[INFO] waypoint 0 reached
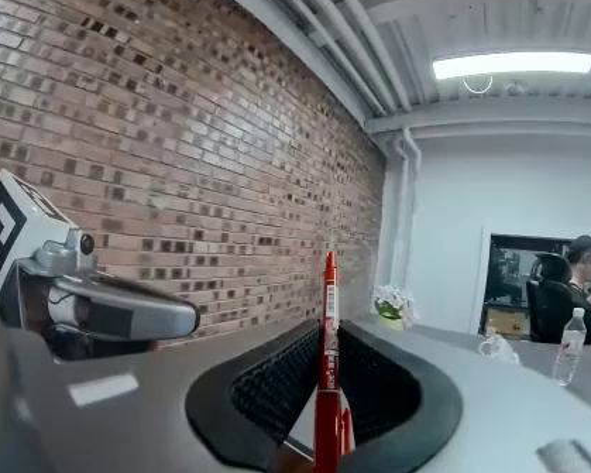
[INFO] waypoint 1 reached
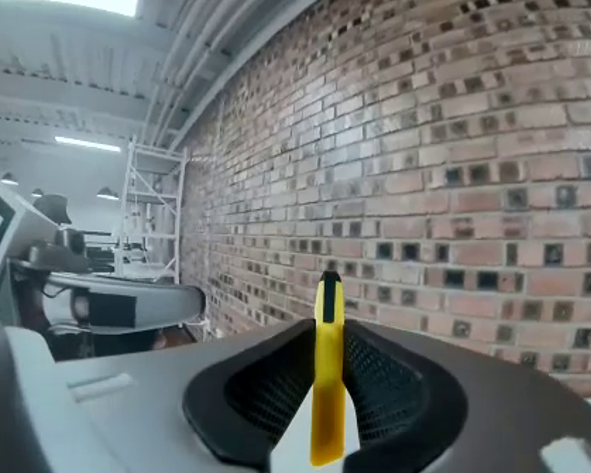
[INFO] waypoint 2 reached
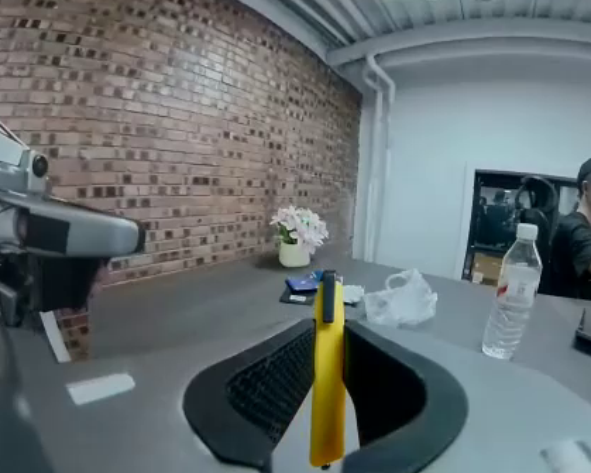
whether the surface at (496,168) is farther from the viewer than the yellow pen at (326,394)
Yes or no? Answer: yes
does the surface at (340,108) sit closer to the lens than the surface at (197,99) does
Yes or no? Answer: no
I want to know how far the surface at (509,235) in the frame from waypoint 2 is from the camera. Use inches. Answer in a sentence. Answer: It's about 58.6in away.
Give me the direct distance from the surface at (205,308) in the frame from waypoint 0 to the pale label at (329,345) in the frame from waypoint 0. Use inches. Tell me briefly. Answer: Roughly 43.1in in a straight line.
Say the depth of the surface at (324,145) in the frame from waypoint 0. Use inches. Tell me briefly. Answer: 63.6in or so.
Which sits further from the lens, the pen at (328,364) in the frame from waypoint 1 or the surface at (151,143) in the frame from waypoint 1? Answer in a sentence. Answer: The surface at (151,143) in the frame from waypoint 1 sits farther back.
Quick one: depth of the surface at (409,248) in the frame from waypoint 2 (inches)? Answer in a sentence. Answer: The surface at (409,248) in the frame from waypoint 2 sits about 84.0in away.
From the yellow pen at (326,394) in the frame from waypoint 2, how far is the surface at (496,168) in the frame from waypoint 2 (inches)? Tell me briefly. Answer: About 94.7in.
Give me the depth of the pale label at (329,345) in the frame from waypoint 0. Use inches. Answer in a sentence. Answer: It's 4.0in away.
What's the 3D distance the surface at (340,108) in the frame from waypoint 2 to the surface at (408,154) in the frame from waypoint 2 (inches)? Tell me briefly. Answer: About 35.9in, straight-line.
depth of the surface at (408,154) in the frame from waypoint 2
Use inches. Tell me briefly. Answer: Looks like 78.2in.
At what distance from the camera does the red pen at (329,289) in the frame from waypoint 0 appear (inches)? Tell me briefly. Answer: About 5.0in.
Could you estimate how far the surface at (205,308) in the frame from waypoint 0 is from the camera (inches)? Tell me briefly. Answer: Roughly 40.9in.
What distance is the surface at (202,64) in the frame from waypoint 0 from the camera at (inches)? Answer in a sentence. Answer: The depth is 32.7in.
